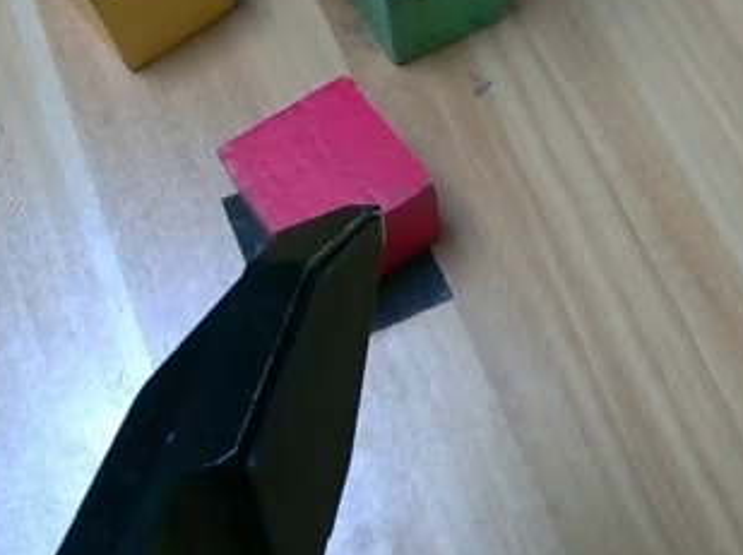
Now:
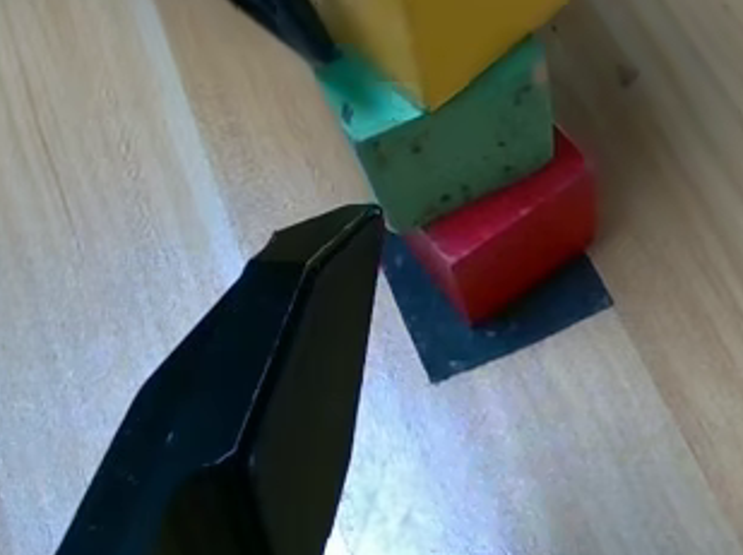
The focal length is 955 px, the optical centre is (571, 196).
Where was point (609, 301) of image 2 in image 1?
[449, 294]
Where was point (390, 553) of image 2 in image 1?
hidden
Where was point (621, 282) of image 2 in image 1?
[460, 277]
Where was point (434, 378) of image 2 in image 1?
hidden
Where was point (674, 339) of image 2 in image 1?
[504, 331]
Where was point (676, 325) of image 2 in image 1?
[507, 318]
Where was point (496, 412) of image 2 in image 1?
hidden
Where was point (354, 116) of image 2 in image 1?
moved
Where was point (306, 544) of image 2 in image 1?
on the gripper
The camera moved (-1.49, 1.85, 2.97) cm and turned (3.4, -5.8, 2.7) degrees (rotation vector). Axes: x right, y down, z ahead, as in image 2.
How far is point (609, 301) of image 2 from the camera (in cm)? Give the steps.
Same point in image 1: (449, 294)
Lens distortion: small
With the camera's turn undone = (449, 294) rotated by (-3.4, 5.8, -2.7) degrees = (552, 354)
Shift in x = 552 - 609 = -57 px
Pixels from centre = 552 - 571 = -19 px
Depth = (focal length · move right - pixels from centre · move ahead) / shift = (955 · (-1.49) - (-19) · 2.97) / (-57) = (-1422.95 - (-56.43)) / (-57) = -1366.52 / (-57) = 24.0 cm
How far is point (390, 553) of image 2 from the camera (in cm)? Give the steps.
Same point in image 1: hidden, so can't triangulate
Estimated depth ≈ 21.3 cm
